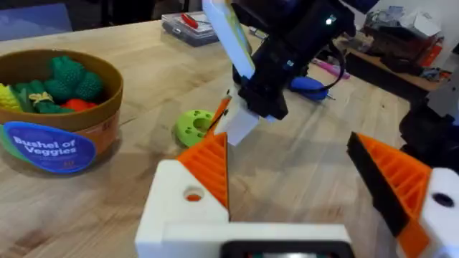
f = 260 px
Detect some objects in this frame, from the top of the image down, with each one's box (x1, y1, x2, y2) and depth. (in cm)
1. clear plastic case: [161, 11, 218, 47]; 72.5 cm
2. red tool: [181, 13, 199, 29]; 73.2 cm
3. red tool: [421, 37, 444, 67]; 186.0 cm
4. brown veggie bucket: [0, 49, 123, 173]; 26.8 cm
5. green toy broccoli: [44, 56, 103, 103]; 31.0 cm
6. pink pen: [312, 59, 350, 80]; 85.1 cm
7. blue screwdriver: [288, 77, 336, 102]; 64.1 cm
8. red toy vegetable: [61, 99, 97, 112]; 30.9 cm
9. green plastic ring: [175, 110, 214, 147]; 41.2 cm

